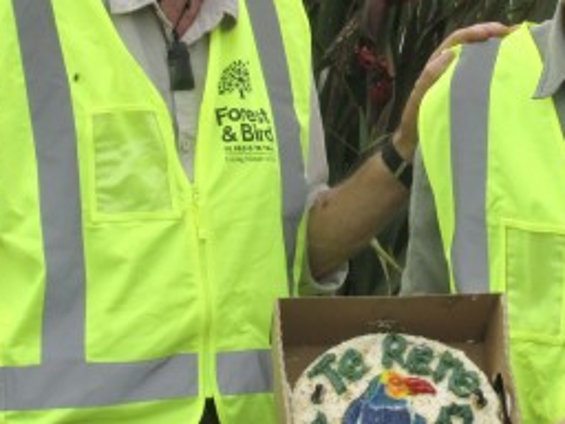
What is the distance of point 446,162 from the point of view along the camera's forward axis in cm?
284

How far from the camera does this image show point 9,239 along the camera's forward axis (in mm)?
2804

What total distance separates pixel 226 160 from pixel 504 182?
452 millimetres

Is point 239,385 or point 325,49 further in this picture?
point 325,49

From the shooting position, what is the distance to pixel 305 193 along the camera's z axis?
9.92ft

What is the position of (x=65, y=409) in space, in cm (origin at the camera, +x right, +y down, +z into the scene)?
(-33, 30, 275)

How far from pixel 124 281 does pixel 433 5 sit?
2.29 metres

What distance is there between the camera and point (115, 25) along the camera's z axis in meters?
2.91

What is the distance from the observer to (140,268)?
2.80m

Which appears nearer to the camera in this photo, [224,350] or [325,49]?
[224,350]

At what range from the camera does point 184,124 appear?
291 centimetres

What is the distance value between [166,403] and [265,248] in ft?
0.98

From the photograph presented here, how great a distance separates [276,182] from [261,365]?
305 mm

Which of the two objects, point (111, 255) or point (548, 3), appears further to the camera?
point (548, 3)

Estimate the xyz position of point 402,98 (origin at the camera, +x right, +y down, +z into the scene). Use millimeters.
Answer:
(321, -303, 4742)

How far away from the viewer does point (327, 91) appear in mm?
4579

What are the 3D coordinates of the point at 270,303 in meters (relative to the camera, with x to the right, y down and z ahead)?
(-0.02, 0.15, 2.89)

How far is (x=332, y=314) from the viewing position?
8.93 ft

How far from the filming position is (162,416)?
110 inches

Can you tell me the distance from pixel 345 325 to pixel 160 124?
45 centimetres

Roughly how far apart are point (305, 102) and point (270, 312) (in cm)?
41
